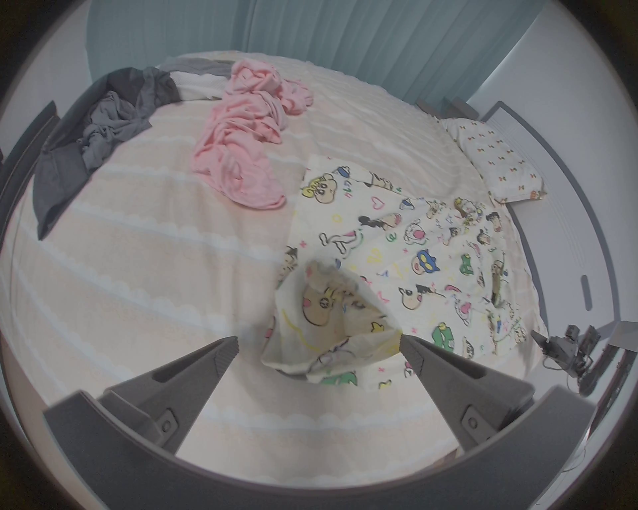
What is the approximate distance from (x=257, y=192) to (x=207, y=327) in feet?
0.501

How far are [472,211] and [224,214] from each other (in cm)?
48.8

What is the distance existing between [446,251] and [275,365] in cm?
30.3

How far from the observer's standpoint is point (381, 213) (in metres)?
0.229

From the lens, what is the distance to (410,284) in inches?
7.80

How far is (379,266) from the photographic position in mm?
192

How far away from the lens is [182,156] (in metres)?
0.188

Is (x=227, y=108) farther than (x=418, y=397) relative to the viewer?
Yes

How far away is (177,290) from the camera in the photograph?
0.435 ft

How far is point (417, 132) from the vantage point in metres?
0.502

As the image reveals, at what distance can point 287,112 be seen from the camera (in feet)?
0.934

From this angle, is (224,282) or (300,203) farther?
(300,203)

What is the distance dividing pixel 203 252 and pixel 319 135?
0.928 ft

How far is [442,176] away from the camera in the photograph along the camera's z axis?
39.3 centimetres

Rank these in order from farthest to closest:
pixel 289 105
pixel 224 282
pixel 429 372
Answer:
pixel 289 105 → pixel 224 282 → pixel 429 372

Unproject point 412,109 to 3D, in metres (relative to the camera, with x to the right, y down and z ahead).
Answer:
(0.529, -0.818, 0.704)

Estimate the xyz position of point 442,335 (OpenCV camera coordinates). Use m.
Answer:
(0.161, 0.103, 0.180)

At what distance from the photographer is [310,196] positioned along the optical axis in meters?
0.202

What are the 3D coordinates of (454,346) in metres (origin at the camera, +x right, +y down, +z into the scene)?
(0.187, 0.126, 0.180)

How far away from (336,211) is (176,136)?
29.2 cm

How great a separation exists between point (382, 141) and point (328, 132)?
0.435ft

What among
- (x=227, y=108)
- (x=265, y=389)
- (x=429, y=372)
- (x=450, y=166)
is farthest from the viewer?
(x=450, y=166)

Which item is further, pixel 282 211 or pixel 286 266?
pixel 282 211
